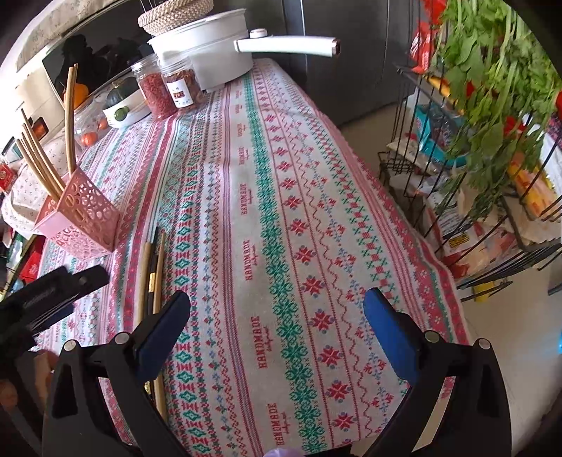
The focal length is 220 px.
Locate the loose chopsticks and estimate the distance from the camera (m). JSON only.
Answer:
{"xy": [153, 278], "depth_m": 0.186}

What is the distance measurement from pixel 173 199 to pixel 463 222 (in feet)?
1.10

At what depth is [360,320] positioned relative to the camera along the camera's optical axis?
0.480 feet

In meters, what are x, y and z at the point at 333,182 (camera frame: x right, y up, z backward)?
(0.058, 0.051, -0.215)

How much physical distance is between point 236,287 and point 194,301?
0.04 metres

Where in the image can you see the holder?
(81, 218)

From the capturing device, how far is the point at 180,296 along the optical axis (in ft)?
0.31

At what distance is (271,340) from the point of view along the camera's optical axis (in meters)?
0.15

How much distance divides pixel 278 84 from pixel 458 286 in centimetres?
46.6

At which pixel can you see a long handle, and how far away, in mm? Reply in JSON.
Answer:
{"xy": [285, 46], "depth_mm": 295}

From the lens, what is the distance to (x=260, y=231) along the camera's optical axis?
0.20m

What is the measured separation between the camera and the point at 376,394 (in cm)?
11.5

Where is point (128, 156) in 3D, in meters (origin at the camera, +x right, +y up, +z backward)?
(-0.282, 0.143, -0.322)

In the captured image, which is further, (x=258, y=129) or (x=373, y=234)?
(x=258, y=129)

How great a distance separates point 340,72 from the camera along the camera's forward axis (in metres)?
0.51

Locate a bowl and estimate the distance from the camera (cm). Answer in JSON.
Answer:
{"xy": [123, 105], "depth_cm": 32.5}

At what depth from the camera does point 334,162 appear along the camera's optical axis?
0.23 meters

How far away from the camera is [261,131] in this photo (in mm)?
289

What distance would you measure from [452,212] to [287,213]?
18.2 cm

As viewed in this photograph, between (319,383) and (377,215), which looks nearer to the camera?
(319,383)

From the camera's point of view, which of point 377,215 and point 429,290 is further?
point 377,215
